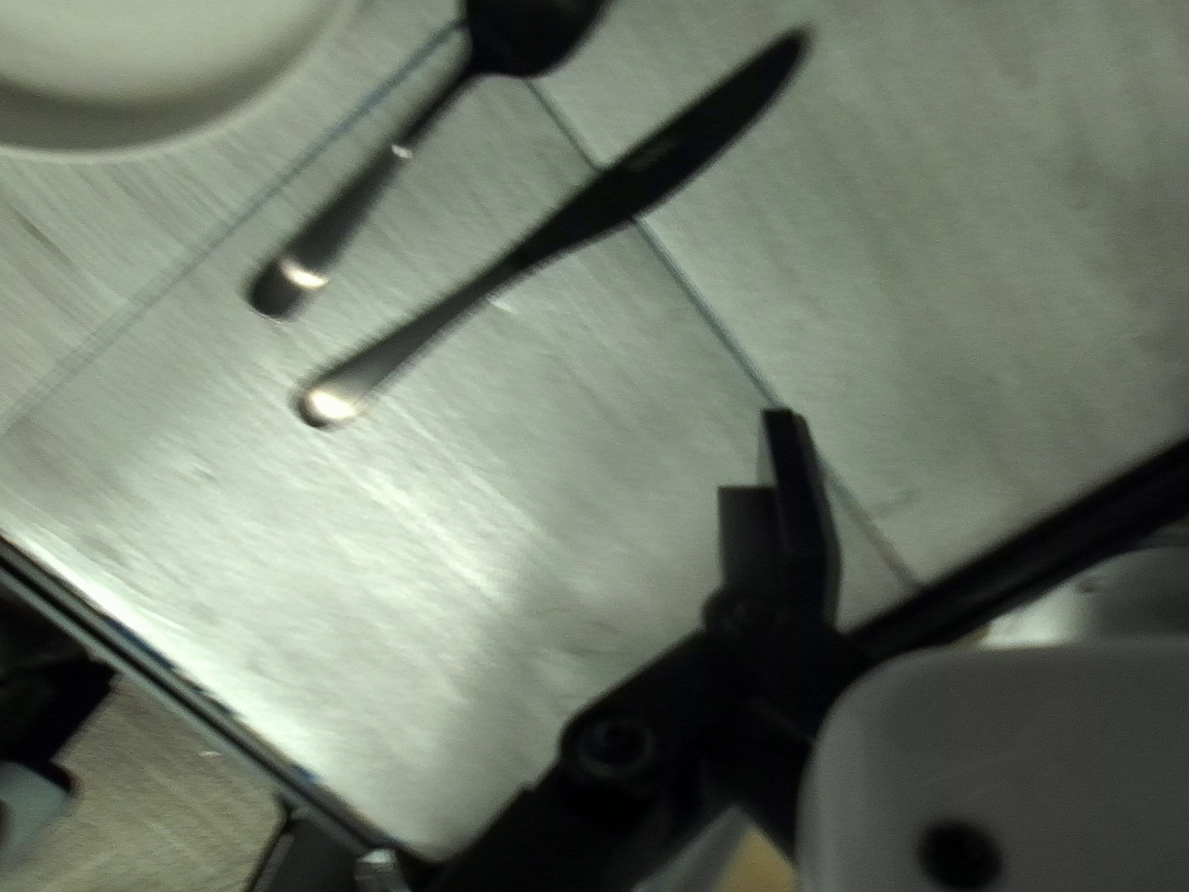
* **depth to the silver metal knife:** 0.322 meters
